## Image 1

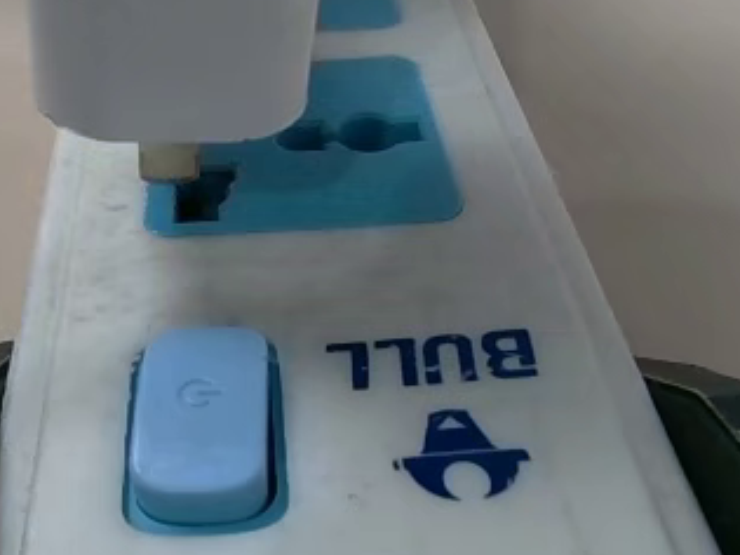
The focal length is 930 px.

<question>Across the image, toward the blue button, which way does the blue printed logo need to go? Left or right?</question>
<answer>Left.</answer>
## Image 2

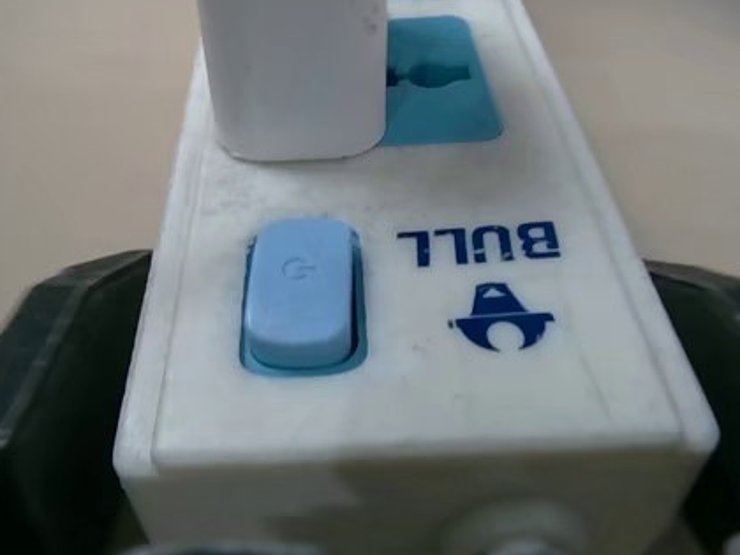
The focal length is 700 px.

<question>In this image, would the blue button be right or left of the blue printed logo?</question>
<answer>Left.</answer>
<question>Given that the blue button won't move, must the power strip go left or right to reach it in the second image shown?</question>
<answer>Left.</answer>
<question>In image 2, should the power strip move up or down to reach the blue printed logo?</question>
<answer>Up.</answer>
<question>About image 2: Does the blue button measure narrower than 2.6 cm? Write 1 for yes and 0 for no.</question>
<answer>1</answer>
